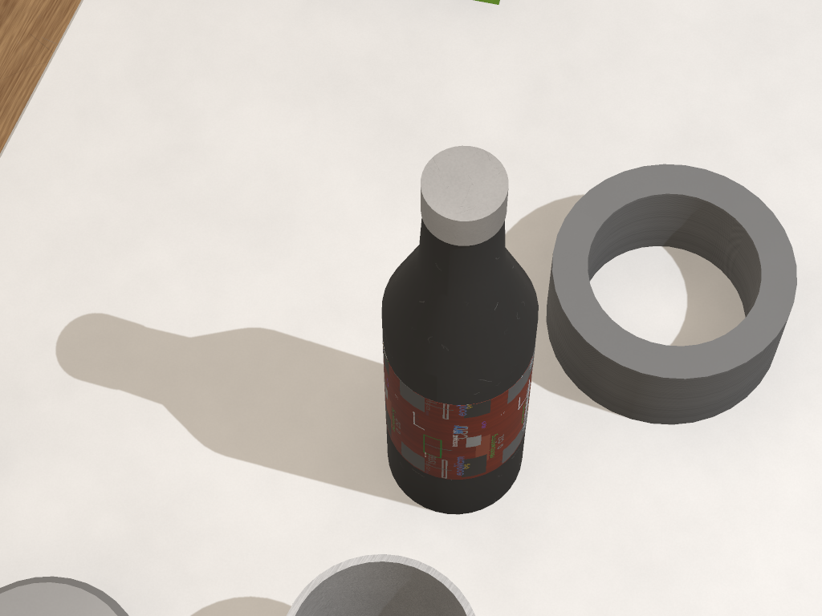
[request] Estimate the distance from the camera to the bottle seen at [458, 342]. [millimeters] Reply in plain English.
[reply] Close to 723 mm.
[request] How long would a straight line from the point at [559, 261] to the bottle seen at [458, 342] be, in millimeters? Reply in plain English.
[reply] My estimate is 150 mm.
[request] what is distance of the point at [636, 171] to the camera
[millimeters] Reply in plain English.
[reply] 882 mm or so.
